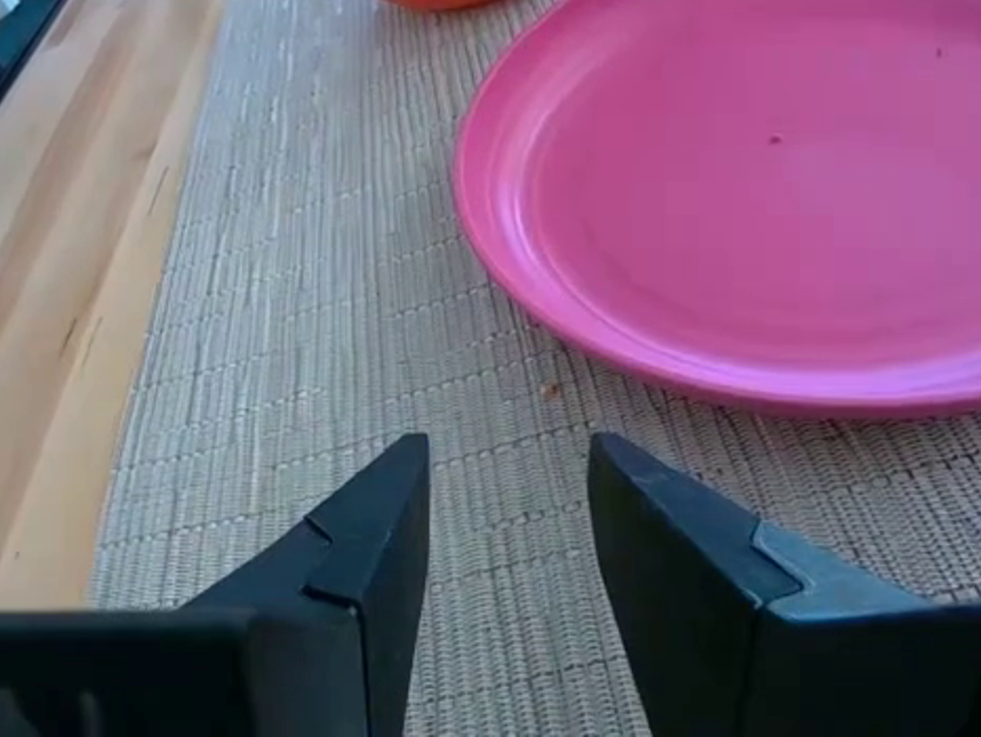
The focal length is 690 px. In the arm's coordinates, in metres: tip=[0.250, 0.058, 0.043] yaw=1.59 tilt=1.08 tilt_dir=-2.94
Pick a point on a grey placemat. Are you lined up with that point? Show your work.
Grey placemat: at (316, 380)
Spot straight below the gripper: (585, 586)
Gap right in the image ≈ -0.073 m
Gap up in the image ≈ 0.071 m
Image right, in the arm's axes = (cos(yaw), sin(yaw)) = (cos(1.59), sin(1.59)) = (-0.019, 1.000)
Image up, in the arm's axes = (-sin(yaw), cos(yaw)) = (-1.000, -0.019)
Move = gap right * image right + gap up * image up = -0.073 * (-0.019, 1.000) + 0.071 * (-1.000, -0.019) = (-0.070, -0.074) m
New position = tip + move = (0.250, 0.058) + (-0.070, -0.074) = (0.180, -0.016) m
Distance to move = sqrt((-0.070)^2 + (-0.074)^2) = 0.102 m
Lined up (within 0.02 m)? 0.102 >= 0.02, so no
